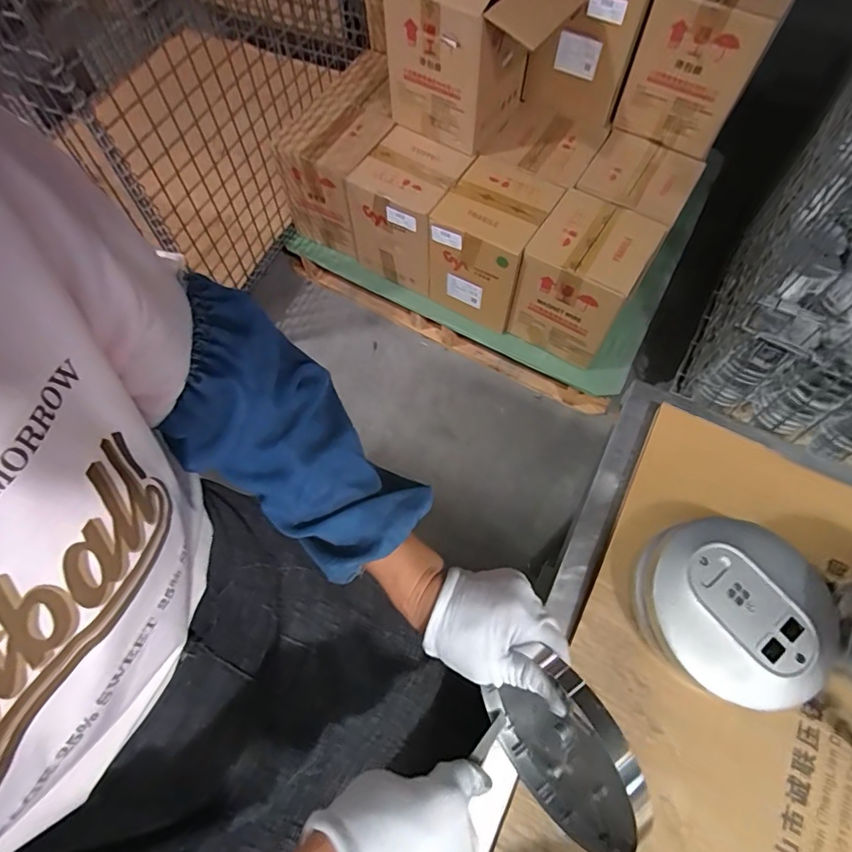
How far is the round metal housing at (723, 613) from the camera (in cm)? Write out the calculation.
Edge pixels: (632, 611), (838, 612)
Physical size: about 16.2 cm
Size in the image = sqrt((838 - 632)^2 + (612 - 611)^2) = 206 px
Focal length: about 490 px
Depth = focal length * physical size / size in the image = 490 * 16.2 / 206 = 38.5 cm
